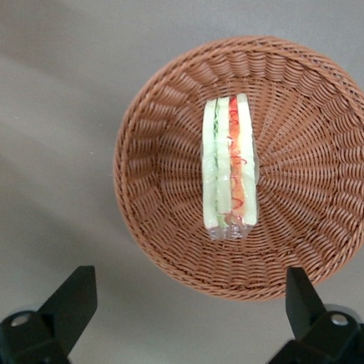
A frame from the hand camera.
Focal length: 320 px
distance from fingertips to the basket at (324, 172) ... 26.2 centimetres
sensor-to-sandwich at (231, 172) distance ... 30.0 centimetres
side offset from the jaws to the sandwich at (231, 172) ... Right 2.6 centimetres
